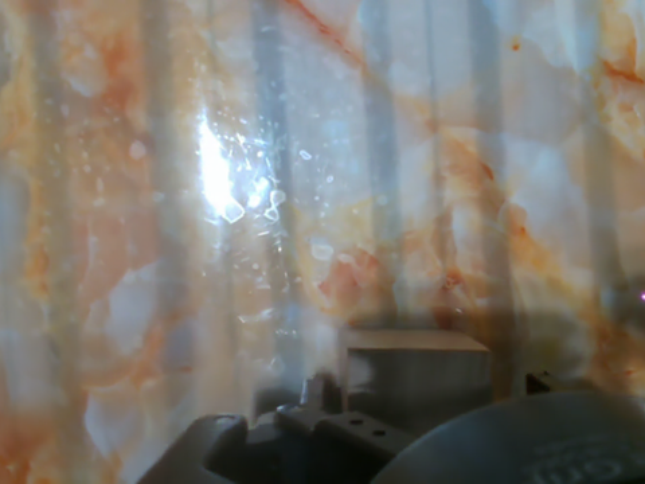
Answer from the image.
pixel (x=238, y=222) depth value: 25.3 cm
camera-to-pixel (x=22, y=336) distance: 25.0 cm
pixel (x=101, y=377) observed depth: 25.1 cm
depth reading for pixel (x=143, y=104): 25.1 cm
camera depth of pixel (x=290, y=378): 25.3 cm
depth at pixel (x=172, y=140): 25.2 cm
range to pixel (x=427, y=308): 25.5 cm
